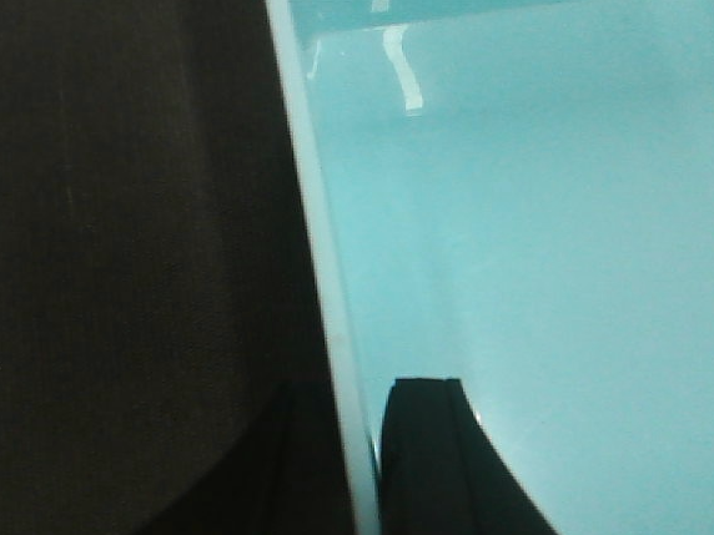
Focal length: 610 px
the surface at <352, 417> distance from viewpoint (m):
0.090
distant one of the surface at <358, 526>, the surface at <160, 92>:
surface at <160, 92>
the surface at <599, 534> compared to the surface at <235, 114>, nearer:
surface at <599, 534>
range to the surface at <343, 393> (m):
0.095
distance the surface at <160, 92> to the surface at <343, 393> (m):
0.177
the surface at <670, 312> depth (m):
0.209
